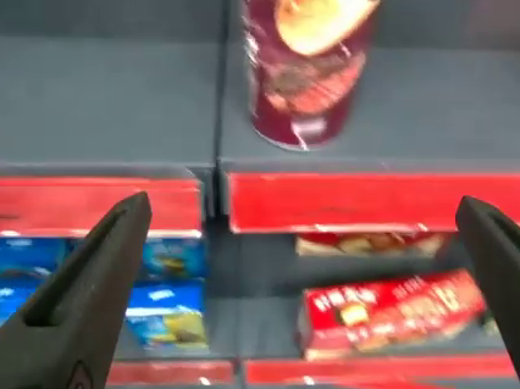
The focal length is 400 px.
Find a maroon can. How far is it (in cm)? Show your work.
Location: (304, 67)
Edges: (249, 75), (359, 75)
Size in the image = 359 - 249 = 110 px
True size: about 6.0 cm
Distance from the camera = focal length * true size / size in the image = 400 * 6.0 / 110 = 21.8 cm
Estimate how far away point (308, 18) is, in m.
0.182
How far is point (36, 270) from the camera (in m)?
0.461
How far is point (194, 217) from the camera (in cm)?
24.8
